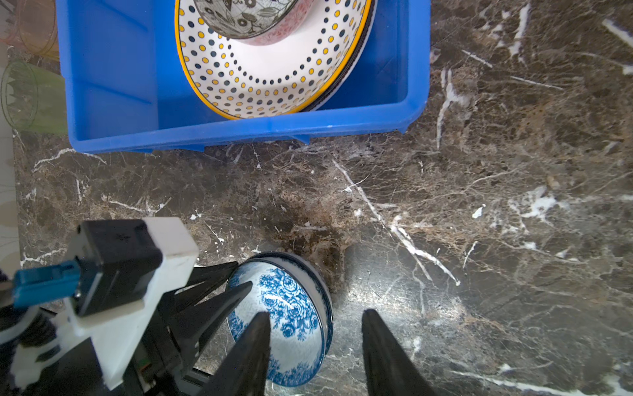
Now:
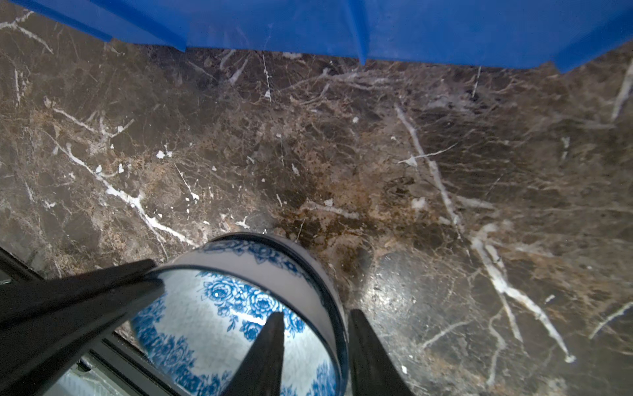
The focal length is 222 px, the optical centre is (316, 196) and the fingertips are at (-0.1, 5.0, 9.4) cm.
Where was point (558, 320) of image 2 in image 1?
[446, 262]
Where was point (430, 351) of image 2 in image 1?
[386, 302]
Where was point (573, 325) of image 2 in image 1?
[453, 263]
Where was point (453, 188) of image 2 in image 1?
[373, 199]
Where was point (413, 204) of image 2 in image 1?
[354, 213]
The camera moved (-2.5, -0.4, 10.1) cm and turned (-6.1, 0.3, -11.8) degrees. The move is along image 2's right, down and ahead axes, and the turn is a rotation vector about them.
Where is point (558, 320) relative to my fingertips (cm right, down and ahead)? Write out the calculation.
Match in image 1: (446, 262)
Lens distortion: small
Without the rotation = (446, 262) rotated by (6.1, -0.3, 11.8) degrees = (427, 261)
Parallax in x = 427 - 558 = -131 px
Pixels from centre = 427 - 316 = 111 px
Depth = (focal length * move right - pixels from centre * move ahead) / parallax = (222 * (-2.5) - 111 * 10.1) / (-131) = (-555 - 1121.1) / (-131) = -1676.1 / (-131) = 12.8 cm
Right of the camera ≈ 14.0 cm
Down from the camera ≈ 6.8 cm
From the fingertips = (right, down, depth) - fingertips = (14.0, 6.8, 12.8) - (-0.1, 5.0, 9.4) = (14.1, 1.8, 3.4) cm
Would the fingertips close on that exact spot? no
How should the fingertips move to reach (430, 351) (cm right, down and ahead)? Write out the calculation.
Match in image 1: (386, 302)
Lens distortion: small
Without the rotation = (386, 302) rotated by (6.1, -0.3, 11.8) degrees = (362, 285)
Parallax in x = 362 - 430 = -68 px
Pixels from centre = 362 - 316 = 46 px
Depth = (focal length * move right - pixels from centre * move ahead) / parallax = (222 * (-2.5) - 46 * 10.1) / (-68) = (-555 - 464.6) / (-68) = -1019.6 / (-68) = 15.0 cm
Right of the camera ≈ 7.7 cm
Down from the camera ≈ 9.9 cm
From the fingertips = (right, down, depth) - fingertips = (7.7, 9.9, 15.0) - (-0.1, 5.0, 9.4) = (7.8, 4.9, 5.6) cm
Would the fingertips close on that exact spot? no
